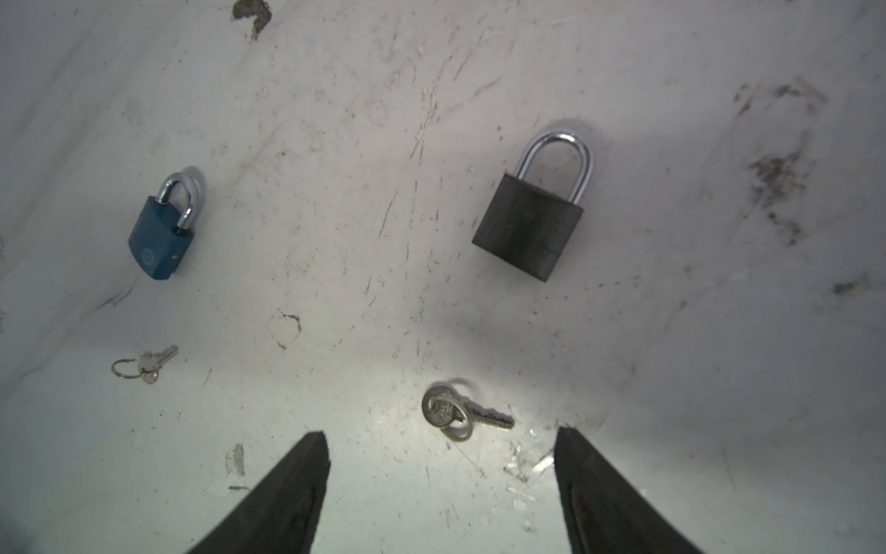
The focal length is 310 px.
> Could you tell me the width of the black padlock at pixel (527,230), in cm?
3.1 cm.
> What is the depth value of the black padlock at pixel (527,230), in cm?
11.4 cm.
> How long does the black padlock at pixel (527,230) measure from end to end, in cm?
5.3 cm.
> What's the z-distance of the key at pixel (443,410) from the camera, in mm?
136 mm.
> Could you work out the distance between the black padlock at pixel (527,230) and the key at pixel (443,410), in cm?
8.0 cm.
